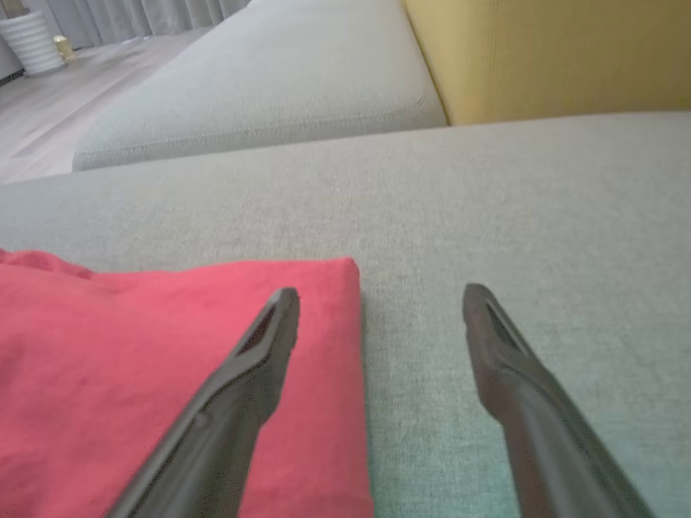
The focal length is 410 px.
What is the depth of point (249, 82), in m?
0.611
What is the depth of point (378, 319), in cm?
20.0
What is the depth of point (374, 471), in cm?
15.1
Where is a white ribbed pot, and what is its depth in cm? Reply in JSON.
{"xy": [31, 39], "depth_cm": 265.9}
